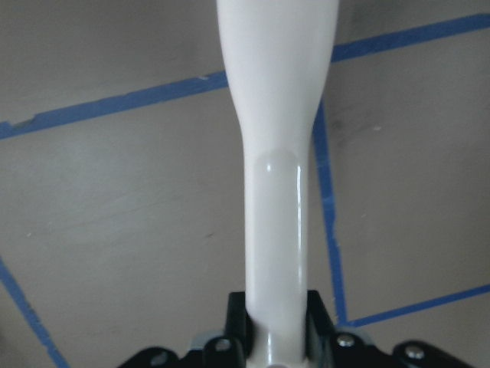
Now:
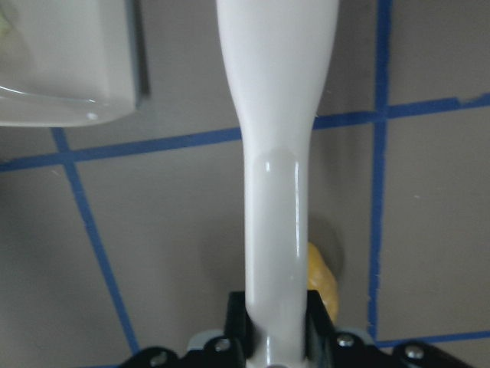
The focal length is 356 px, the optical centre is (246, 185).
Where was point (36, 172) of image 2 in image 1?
out of view
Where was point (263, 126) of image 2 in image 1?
moved
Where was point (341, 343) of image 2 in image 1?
on the gripper
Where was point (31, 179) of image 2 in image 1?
out of view
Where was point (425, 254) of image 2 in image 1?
[73, 287]
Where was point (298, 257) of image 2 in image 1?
moved
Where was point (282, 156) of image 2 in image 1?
moved
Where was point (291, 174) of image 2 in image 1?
moved
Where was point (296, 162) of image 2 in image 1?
moved
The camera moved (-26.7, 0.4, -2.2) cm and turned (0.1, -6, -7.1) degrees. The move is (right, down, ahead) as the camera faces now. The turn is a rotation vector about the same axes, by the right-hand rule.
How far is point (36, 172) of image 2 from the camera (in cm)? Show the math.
Match in image 1: out of view, so can't triangulate
Depth by eye: about 28.1 cm
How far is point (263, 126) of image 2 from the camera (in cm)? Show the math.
Match in image 1: it moved, so can't triangulate
Depth by eye: about 12.2 cm
